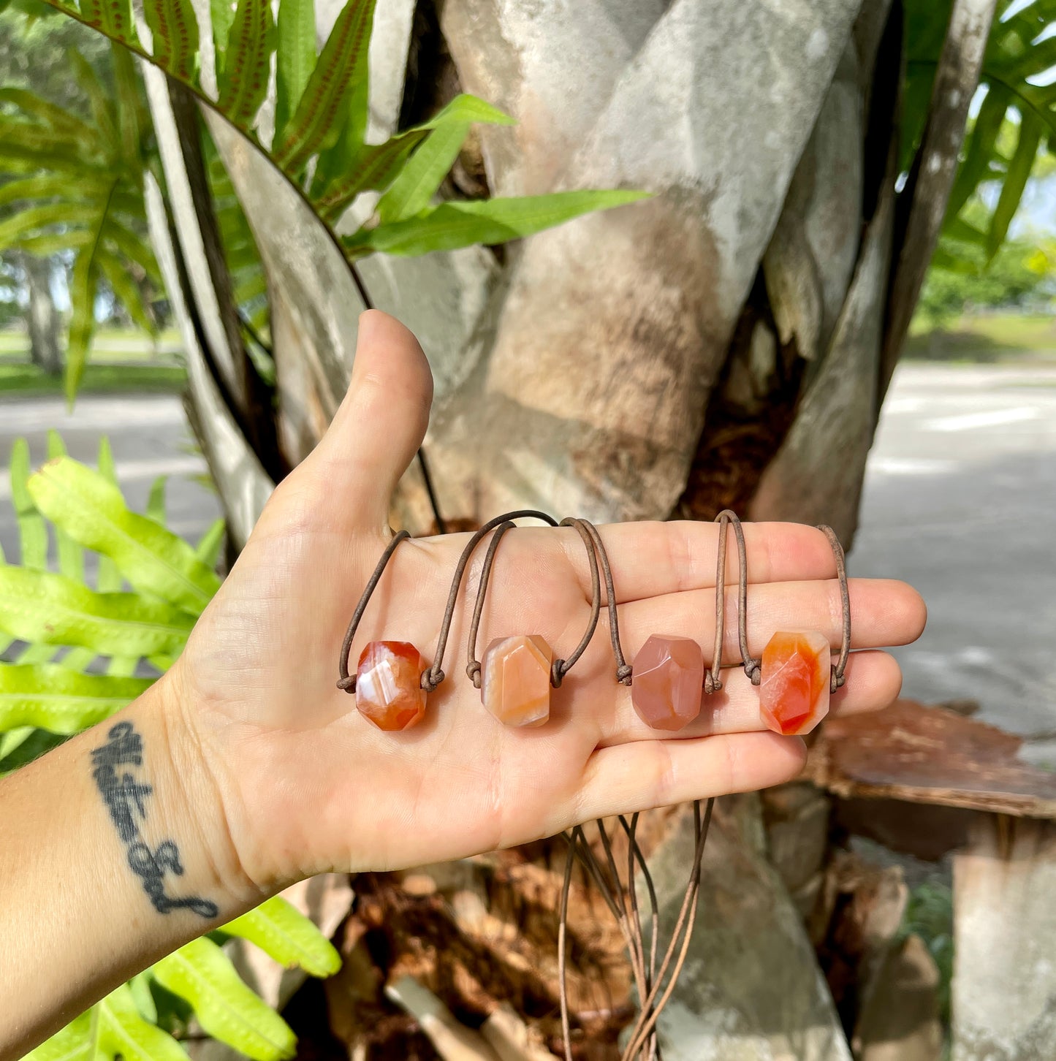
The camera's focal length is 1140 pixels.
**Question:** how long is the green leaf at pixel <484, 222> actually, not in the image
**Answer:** 85 millimetres.

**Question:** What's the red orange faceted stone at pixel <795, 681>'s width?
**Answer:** 17 millimetres.

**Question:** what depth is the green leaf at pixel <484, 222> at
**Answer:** 315 millimetres.

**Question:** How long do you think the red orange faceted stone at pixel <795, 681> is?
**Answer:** 26 millimetres.

